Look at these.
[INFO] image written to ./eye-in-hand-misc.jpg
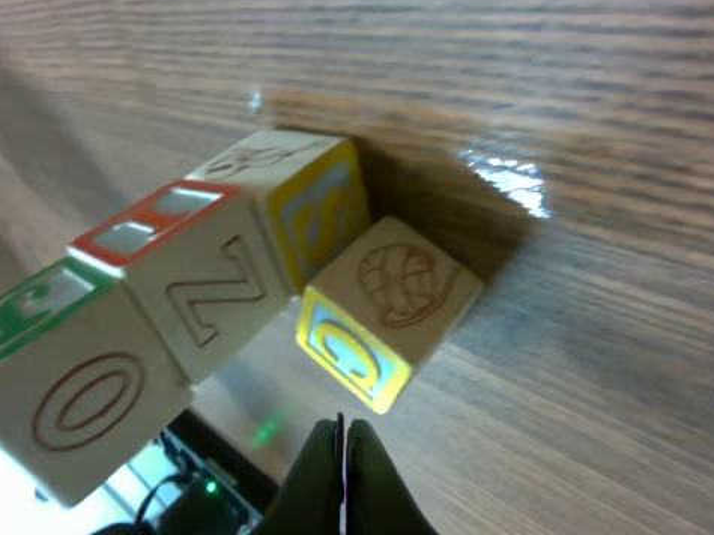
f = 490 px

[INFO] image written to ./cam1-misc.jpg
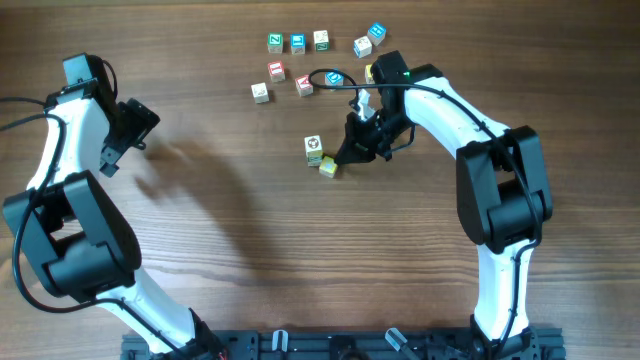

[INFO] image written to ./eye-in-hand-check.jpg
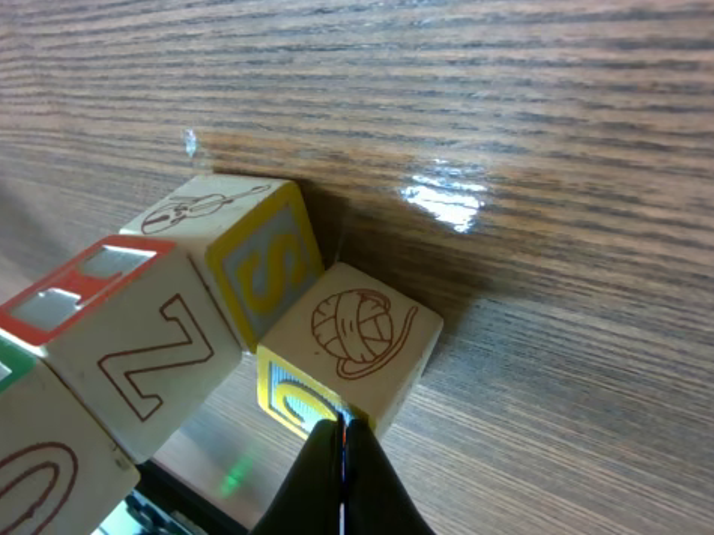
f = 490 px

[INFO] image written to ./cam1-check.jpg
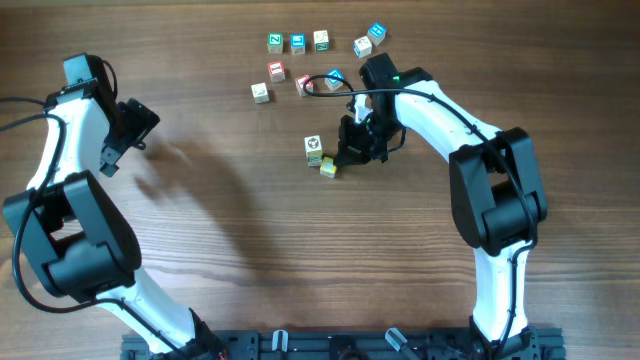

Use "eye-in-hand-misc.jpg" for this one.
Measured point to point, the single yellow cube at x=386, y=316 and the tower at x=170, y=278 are 44 mm apart.
